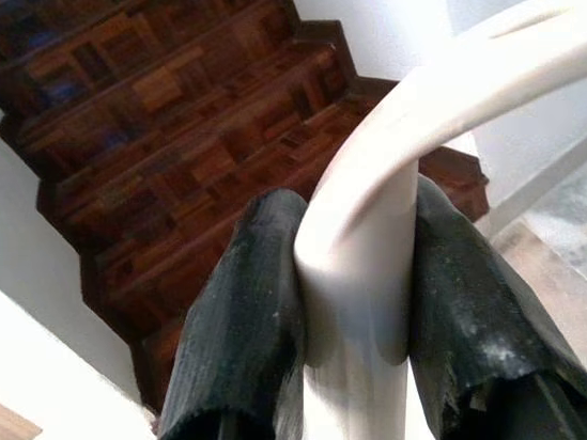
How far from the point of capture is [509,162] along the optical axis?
940mm

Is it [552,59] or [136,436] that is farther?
[136,436]

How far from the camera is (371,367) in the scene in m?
0.076

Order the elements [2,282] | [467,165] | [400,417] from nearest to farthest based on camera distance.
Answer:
[400,417] < [2,282] < [467,165]

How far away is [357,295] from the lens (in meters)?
0.066

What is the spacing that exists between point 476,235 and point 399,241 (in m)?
0.016

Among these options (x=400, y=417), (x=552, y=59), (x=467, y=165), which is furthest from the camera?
(x=467, y=165)

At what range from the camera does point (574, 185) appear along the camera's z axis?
1039 millimetres

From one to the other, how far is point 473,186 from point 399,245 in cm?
94.0

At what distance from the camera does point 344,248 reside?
6.2 centimetres

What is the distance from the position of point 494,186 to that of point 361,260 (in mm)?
992

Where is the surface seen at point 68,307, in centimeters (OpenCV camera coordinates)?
(-42.5, 16.5, 82.5)

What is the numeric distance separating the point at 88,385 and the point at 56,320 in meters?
0.124

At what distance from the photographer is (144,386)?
0.879 m

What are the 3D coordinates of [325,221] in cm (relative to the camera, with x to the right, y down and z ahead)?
(0.5, 0.0, 6.2)

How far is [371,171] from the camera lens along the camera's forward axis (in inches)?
2.21

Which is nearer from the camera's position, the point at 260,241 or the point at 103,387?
the point at 260,241

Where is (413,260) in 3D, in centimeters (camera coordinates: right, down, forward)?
(1.9, 0.6, 6.9)

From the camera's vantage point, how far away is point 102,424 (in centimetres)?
79.6

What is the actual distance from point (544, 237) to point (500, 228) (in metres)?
0.093

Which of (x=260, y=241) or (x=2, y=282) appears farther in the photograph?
(x=2, y=282)

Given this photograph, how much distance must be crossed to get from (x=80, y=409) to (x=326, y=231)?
2.855 ft

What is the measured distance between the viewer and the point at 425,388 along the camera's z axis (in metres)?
0.066
